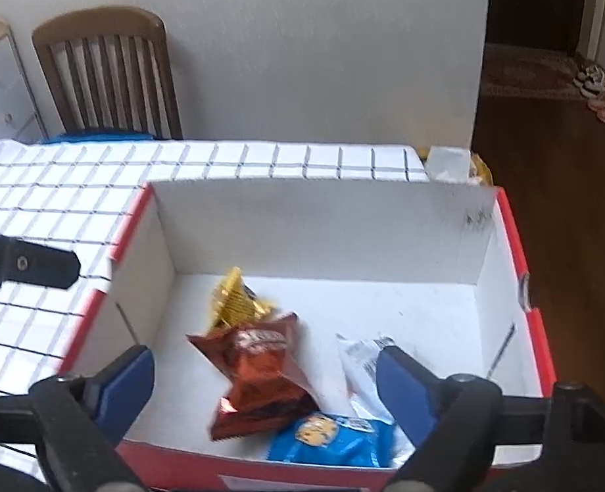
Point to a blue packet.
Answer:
[333,441]

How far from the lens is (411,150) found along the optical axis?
1.865 ft

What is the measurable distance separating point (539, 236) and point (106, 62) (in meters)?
1.459

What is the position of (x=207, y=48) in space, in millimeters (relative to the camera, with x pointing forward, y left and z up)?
(1183, 241, 513)

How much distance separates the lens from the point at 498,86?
227.9 centimetres

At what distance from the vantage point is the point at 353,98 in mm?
1266

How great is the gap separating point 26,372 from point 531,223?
5.271 feet

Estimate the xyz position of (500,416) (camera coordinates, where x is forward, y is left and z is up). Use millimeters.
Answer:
(83, -38, -32)

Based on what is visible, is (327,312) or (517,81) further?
(517,81)

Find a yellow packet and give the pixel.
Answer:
(235,299)

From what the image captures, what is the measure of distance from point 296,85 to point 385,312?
974 mm

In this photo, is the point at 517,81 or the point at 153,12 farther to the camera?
the point at 517,81

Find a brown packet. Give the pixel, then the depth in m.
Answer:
(258, 371), 0.311 m

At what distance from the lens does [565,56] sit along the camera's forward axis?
8.268ft

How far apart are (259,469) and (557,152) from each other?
2.065m

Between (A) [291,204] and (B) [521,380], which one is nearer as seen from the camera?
(B) [521,380]

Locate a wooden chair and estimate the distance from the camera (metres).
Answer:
(110,75), 1.204 metres

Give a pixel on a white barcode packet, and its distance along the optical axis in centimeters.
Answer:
(360, 362), 33.0 centimeters

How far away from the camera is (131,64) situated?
3.815ft

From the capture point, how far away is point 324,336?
391mm

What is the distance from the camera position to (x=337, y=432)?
28.5 cm

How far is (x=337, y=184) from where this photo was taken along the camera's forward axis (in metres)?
0.365
